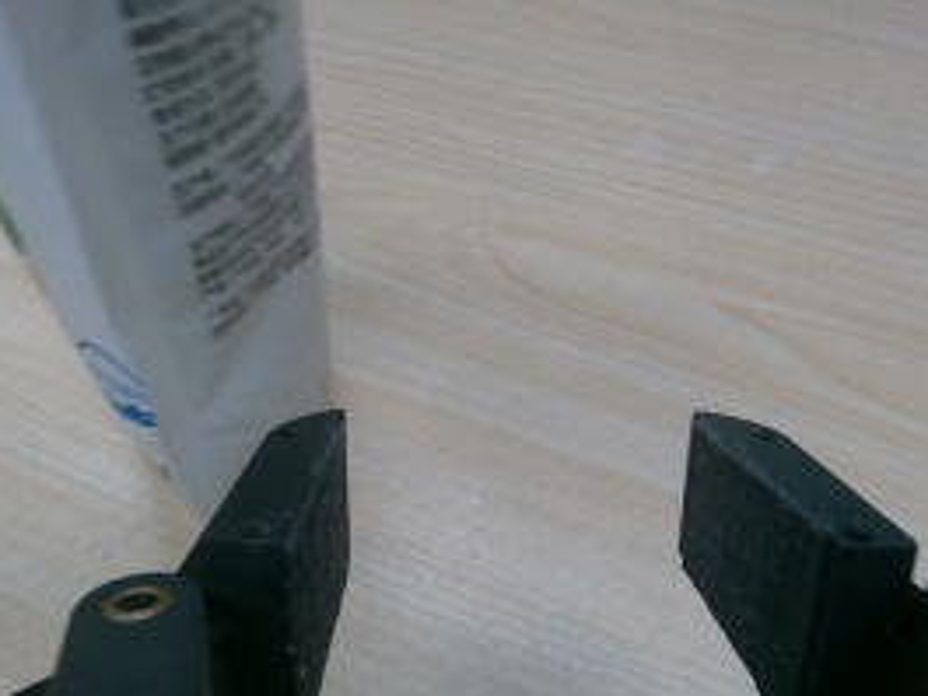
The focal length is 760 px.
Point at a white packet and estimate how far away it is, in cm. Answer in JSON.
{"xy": [120, 106], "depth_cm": 8.8}
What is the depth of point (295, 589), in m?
0.07
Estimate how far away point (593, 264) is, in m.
0.22
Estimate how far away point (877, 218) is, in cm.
24.2
